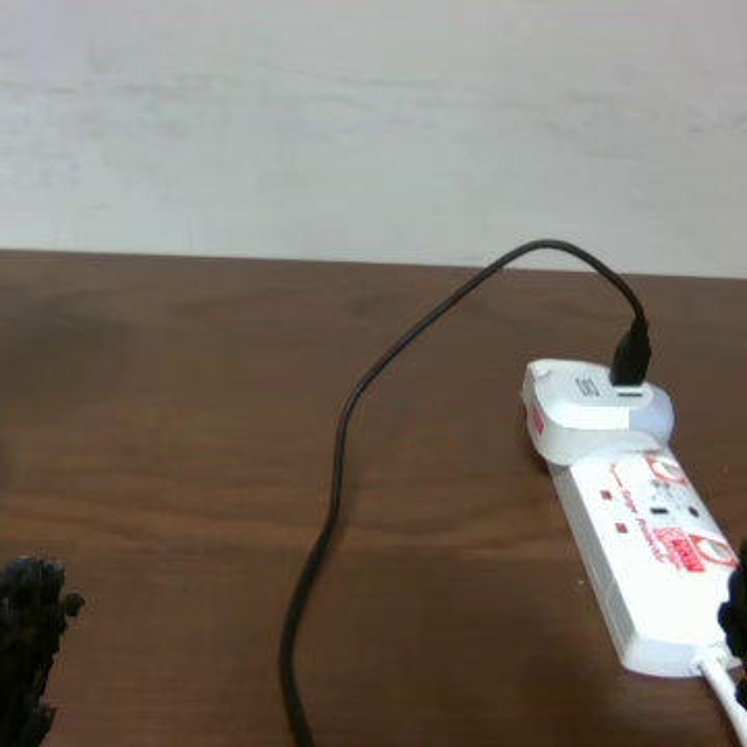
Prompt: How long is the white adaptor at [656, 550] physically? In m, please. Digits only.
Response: 0.159

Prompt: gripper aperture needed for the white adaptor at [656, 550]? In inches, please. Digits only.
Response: 2.5

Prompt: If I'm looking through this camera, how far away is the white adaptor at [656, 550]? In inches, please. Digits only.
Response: 11.6

